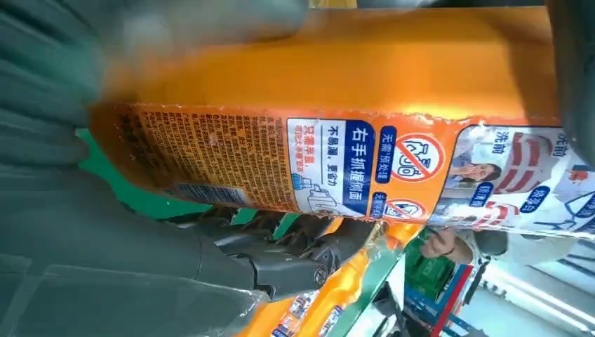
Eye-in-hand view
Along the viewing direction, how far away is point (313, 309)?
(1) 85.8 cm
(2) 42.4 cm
2
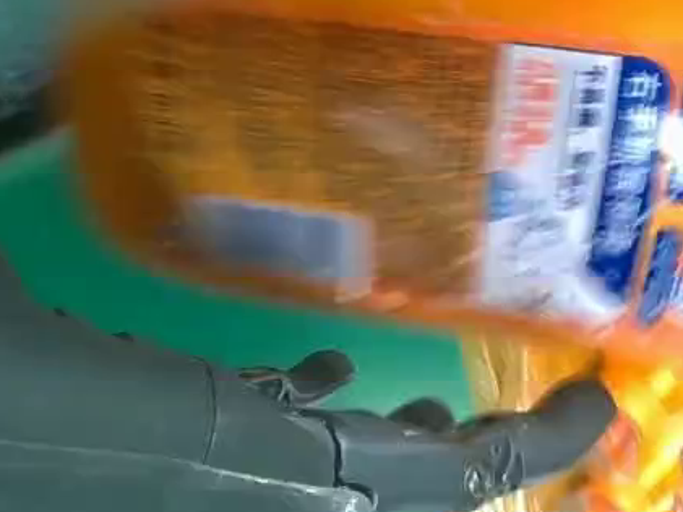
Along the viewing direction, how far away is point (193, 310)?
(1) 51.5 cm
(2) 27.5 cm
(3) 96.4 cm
2
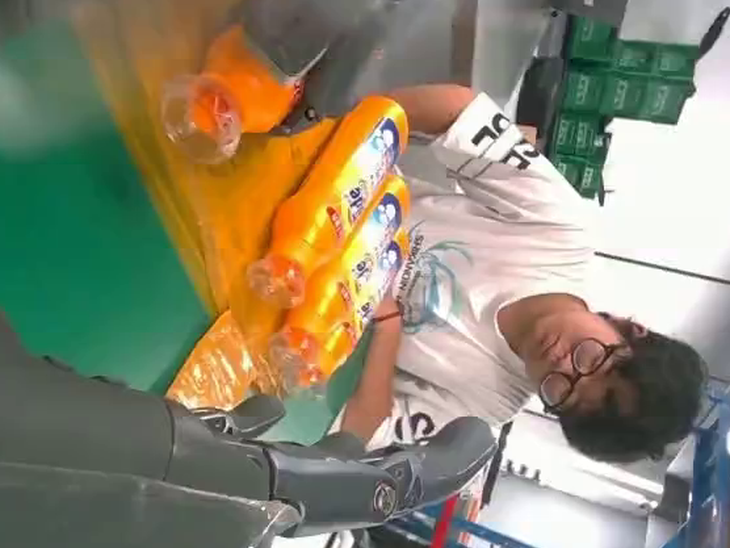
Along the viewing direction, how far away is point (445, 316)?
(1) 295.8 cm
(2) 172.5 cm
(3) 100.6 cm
3
